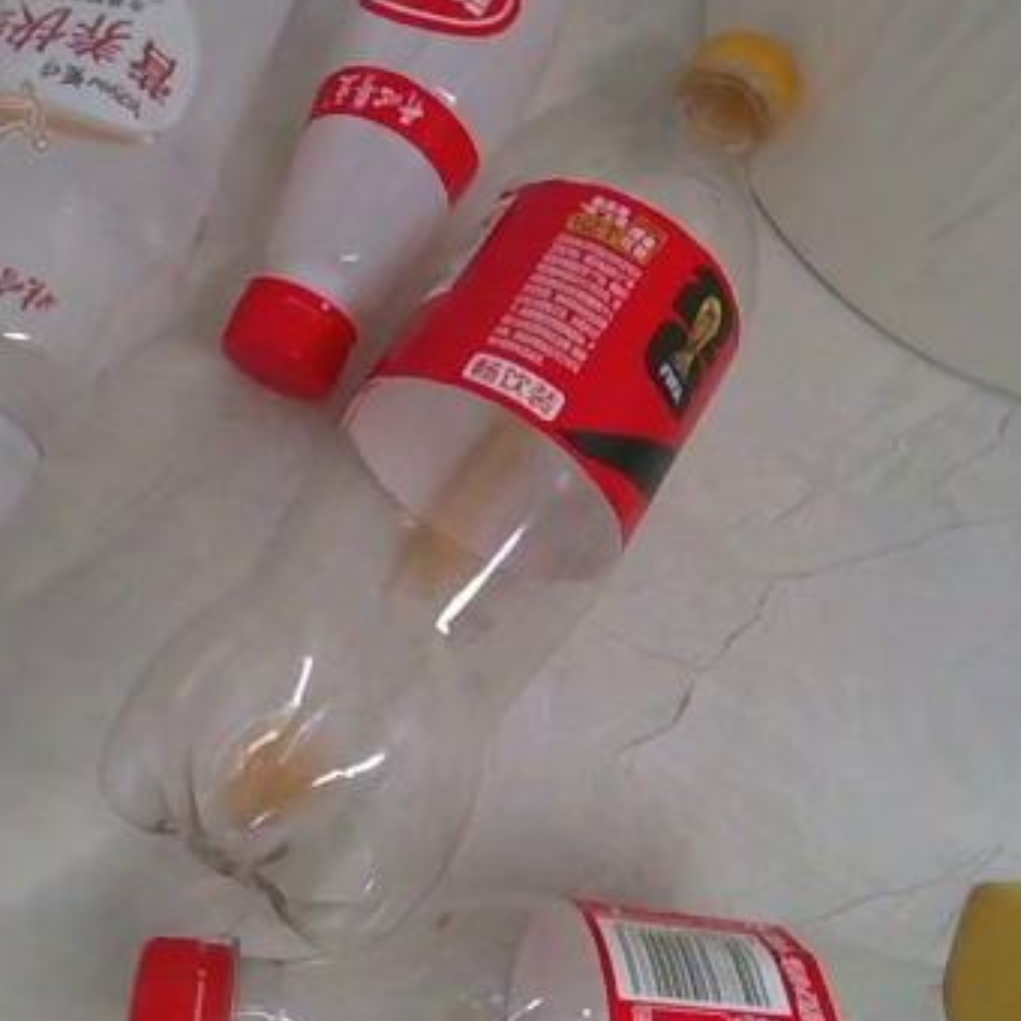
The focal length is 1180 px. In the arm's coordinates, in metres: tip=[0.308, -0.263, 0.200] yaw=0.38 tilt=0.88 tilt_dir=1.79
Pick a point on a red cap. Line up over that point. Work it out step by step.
Red cap: at (184, 977)
Spot straight below the gripper: (215, 990)
Offset right in the image ≈ -0.006 m
Offset up in the image ≈ 0.002 m
Image right, in the arm's axes = (cos(yaw), sin(yaw)) = (cos(0.38), sin(0.38)) = (0.929, 0.371)
Image up, in the arm's axes = (-sin(yaw), cos(yaw)) = (-0.371, 0.929)
Move = offset right * image right + offset up * image up = -0.006 * (0.929, 0.371) + 0.002 * (-0.371, 0.929) = (-0.006, 0.000) m
Goal = tip + move = (0.308, -0.263) + (-0.006, 0.000) = (0.302, -0.263) m
Distance to move = sqrt((-0.006)^2 + 0.000^2) = 0.006 m
Already lined up (within 0.02 m)? 0.006 < 0.02, so yes
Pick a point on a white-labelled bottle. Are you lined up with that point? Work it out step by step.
White-labelled bottle: at (55, 187)
Spot straight below the gripper: (215, 990)
Offset right in the image ≈ -0.041 m
Offset up in the image ≈ 0.154 m
Image right, in the arm's axes = (cos(yaw), sin(yaw)) = (cos(0.38), sin(0.38)) = (0.929, 0.371)
Image up, in the arm's axes = (-sin(yaw), cos(yaw)) = (-0.371, 0.929)
Move = offset right * image right + offset up * image up = -0.041 * (0.929, 0.371) + 0.154 * (-0.371, 0.929) = (-0.095, 0.128) m
Goal = tip + move = (0.308, -0.263) + (-0.095, 0.128) = (0.213, -0.135) m
Distance to move = sqrt((-0.095)^2 + 0.128^2) = 0.159 m
Lined up (within 0.02 m)? 0.159 >= 0.02, so no
